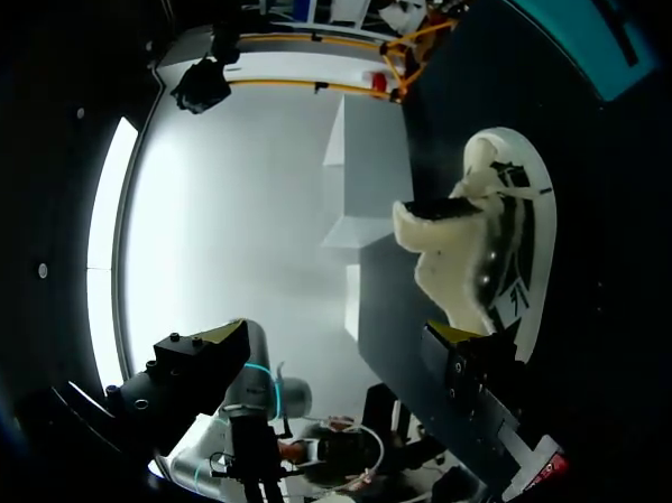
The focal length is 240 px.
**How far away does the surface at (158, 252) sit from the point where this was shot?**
4.9 feet

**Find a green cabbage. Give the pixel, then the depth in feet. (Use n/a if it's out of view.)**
n/a

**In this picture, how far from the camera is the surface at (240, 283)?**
5.1 feet

